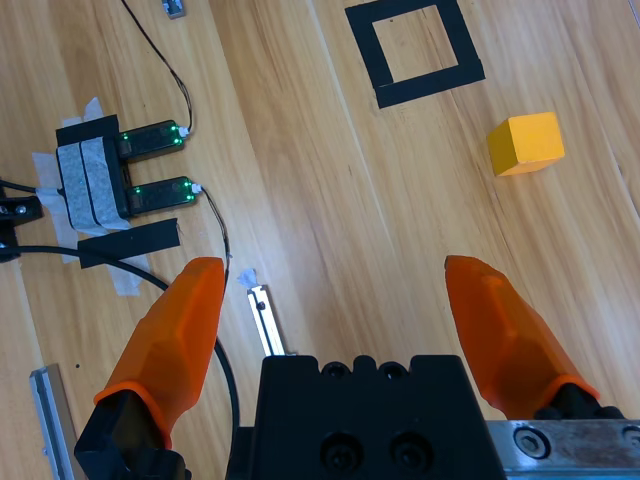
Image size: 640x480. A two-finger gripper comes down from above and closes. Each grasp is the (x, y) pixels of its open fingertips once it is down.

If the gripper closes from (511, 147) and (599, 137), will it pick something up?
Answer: No

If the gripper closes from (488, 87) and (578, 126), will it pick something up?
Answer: No

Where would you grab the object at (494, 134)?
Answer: [[497, 192], [533, 108]]

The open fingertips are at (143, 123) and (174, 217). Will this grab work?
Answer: Yes

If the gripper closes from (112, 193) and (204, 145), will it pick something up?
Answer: No

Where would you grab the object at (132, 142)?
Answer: [[122, 127], [146, 224]]

